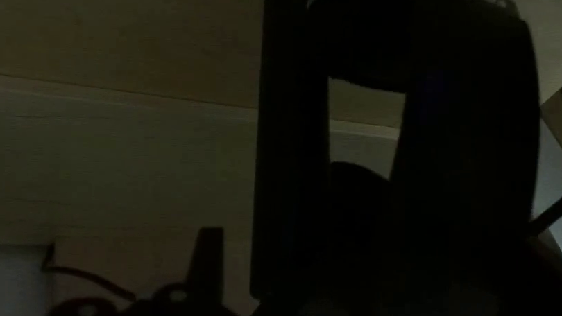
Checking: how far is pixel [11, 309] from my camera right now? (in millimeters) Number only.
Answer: 562
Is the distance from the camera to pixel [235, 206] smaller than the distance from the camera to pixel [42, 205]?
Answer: no
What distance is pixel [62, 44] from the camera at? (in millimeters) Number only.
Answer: 402
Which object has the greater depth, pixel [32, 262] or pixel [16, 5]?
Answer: pixel [32, 262]
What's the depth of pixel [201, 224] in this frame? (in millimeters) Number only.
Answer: 647
